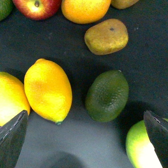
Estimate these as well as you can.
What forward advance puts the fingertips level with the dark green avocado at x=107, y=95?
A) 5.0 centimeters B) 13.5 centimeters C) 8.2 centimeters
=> C
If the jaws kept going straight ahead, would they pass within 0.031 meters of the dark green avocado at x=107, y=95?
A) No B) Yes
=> A
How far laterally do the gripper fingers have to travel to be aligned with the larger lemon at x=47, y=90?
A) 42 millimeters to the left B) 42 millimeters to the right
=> A
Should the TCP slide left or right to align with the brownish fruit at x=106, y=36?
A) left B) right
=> B
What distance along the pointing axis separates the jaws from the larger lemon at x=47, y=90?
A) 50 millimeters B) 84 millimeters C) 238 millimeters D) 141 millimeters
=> B
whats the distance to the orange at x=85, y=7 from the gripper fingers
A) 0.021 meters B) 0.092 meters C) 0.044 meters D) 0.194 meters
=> D
